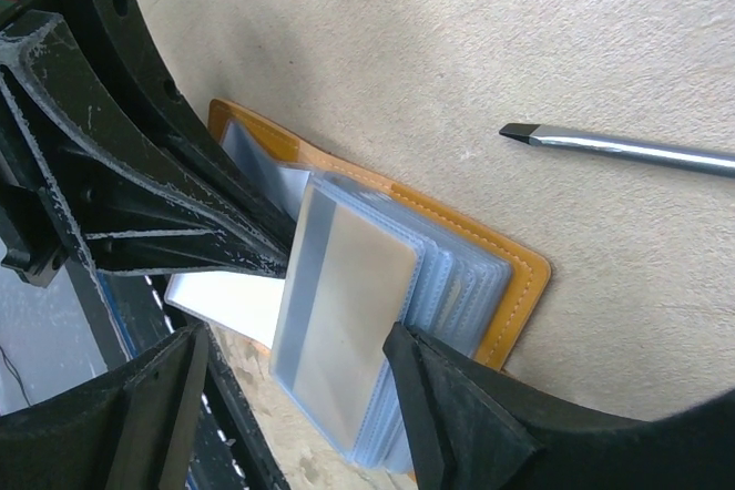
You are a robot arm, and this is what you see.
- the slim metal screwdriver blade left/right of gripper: Right.
